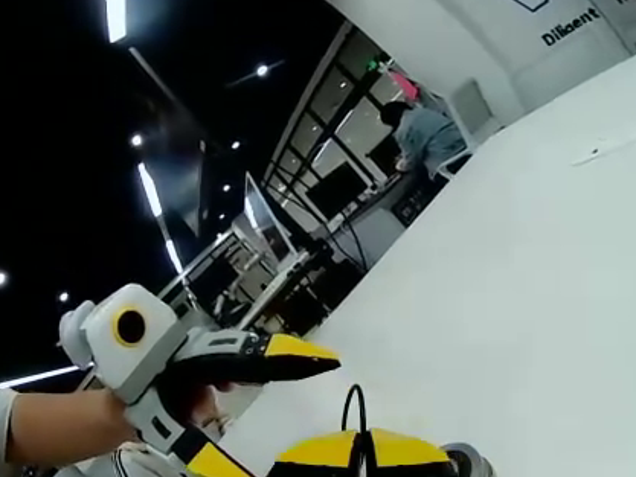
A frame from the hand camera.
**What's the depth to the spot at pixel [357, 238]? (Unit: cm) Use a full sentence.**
Relative to the camera, the spot at pixel [357, 238] sits at a depth of 236.9 cm.

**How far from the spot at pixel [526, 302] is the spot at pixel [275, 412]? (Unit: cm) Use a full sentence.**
The distance from the spot at pixel [275, 412] to the spot at pixel [526, 302] is 35.9 cm.

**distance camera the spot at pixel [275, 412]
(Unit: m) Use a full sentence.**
The z-distance from the camera to the spot at pixel [275, 412] is 0.406 m.

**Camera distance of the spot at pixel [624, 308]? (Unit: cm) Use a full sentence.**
The camera sees the spot at pixel [624, 308] at a depth of 12.0 cm.

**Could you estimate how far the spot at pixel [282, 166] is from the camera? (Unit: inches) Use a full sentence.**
From the viewpoint of this photo, the spot at pixel [282, 166] is 202.2 in away.

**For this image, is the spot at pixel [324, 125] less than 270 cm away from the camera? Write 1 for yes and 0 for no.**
0

